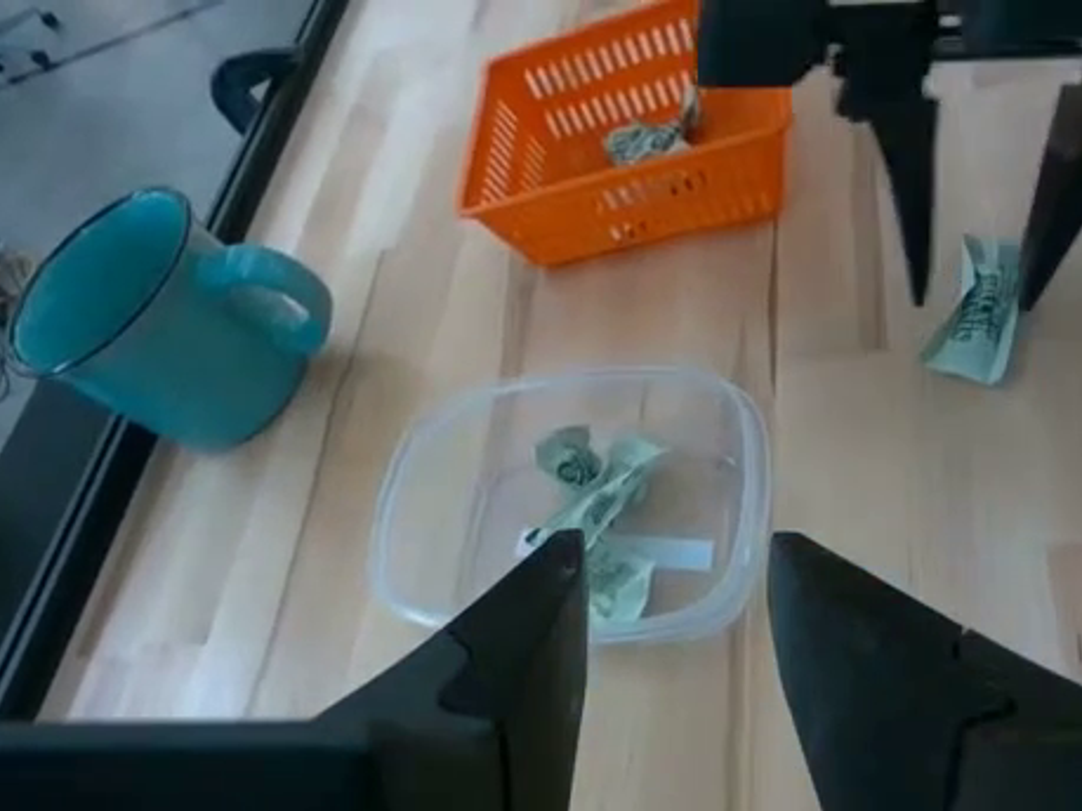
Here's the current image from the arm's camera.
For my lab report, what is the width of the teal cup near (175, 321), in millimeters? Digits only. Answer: 96
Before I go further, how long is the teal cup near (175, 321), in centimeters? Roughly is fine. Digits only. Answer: 14
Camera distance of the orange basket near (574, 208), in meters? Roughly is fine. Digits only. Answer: 0.34
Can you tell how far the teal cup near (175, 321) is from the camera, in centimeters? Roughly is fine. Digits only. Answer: 35
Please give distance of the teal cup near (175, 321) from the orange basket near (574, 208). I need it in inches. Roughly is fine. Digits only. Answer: 7
